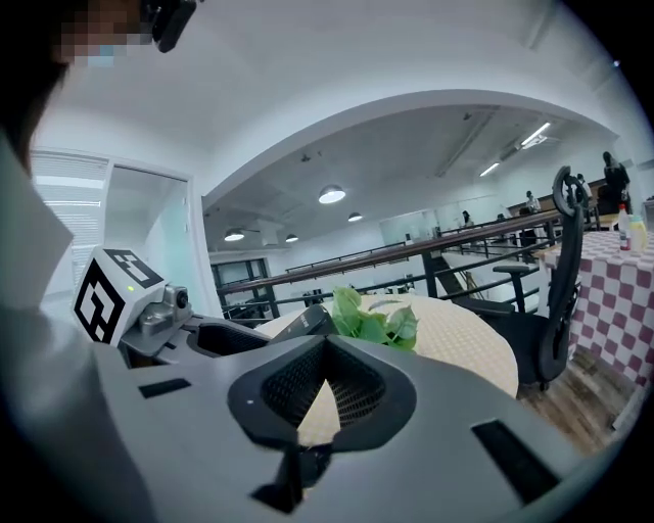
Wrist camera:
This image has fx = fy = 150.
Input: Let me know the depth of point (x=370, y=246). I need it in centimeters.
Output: 542.1 cm
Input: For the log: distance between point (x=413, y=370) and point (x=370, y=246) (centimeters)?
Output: 560.8 cm
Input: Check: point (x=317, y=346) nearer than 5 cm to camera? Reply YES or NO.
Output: NO
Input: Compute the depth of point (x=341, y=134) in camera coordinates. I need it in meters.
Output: 2.372 m
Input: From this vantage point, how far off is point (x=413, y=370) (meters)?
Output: 0.054 m
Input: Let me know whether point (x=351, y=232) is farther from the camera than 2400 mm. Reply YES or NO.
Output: YES
